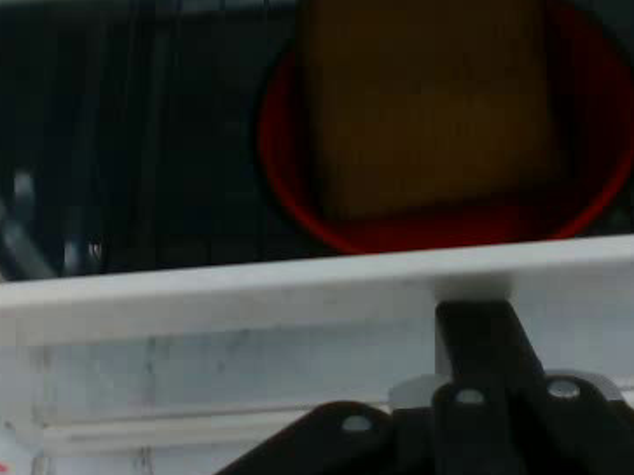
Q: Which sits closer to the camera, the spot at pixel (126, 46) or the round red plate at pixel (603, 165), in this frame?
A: the round red plate at pixel (603, 165)
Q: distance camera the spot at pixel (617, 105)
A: approx. 15.6 inches
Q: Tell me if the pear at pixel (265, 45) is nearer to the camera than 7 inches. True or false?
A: I can't answer that: there isn't a pear in the photo.
